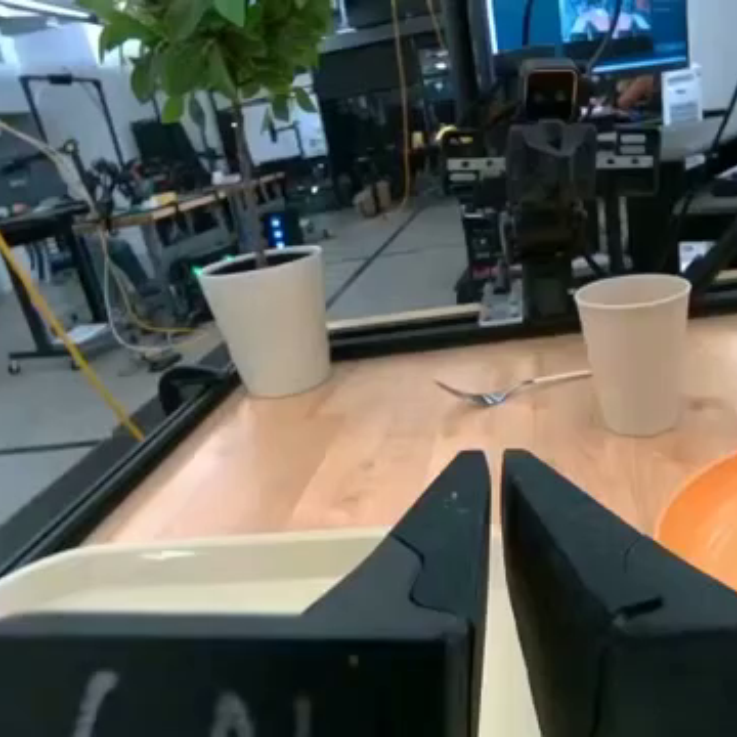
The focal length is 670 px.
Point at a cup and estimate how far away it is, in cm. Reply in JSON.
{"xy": [639, 387], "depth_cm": 50.2}
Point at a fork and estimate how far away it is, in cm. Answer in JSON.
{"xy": [486, 400], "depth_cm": 62.8}
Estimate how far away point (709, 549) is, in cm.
36.9
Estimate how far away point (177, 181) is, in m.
5.07
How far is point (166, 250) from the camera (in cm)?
501.1
